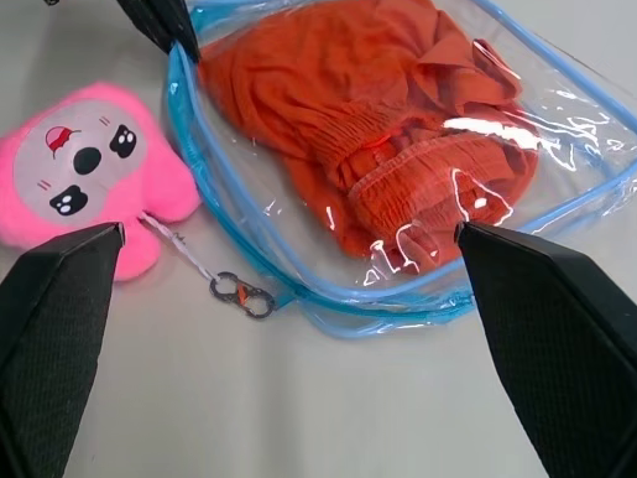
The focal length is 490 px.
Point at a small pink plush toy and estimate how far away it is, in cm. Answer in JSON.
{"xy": [90, 162], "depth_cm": 22.5}
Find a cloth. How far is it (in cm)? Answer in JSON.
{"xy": [349, 84], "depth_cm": 27.2}
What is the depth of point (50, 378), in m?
0.067
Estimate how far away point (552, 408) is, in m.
0.070
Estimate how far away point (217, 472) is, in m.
0.193
